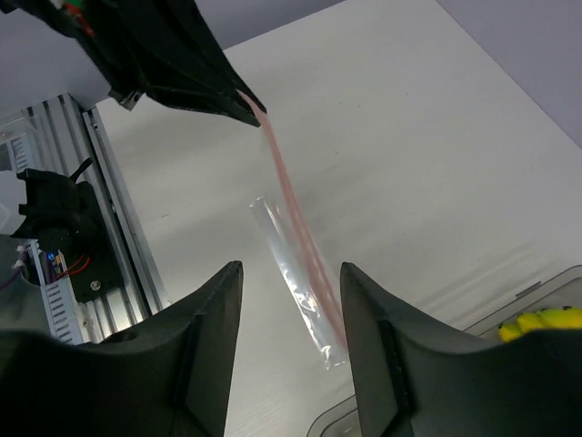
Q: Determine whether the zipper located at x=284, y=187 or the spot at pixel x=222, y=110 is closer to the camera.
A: the spot at pixel x=222, y=110
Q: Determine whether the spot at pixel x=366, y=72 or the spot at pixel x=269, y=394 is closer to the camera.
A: the spot at pixel x=269, y=394
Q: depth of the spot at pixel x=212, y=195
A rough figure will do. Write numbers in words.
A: fifty-eight centimetres
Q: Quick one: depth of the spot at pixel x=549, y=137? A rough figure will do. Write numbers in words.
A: sixty centimetres
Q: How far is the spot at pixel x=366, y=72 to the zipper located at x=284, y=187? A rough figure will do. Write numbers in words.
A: twenty-eight centimetres
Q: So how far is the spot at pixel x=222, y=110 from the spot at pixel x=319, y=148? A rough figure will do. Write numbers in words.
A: thirty-six centimetres
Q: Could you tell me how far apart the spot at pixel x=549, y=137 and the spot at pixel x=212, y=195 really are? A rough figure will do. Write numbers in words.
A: fifty-eight centimetres
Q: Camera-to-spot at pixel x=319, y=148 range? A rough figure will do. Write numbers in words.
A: sixty-one centimetres
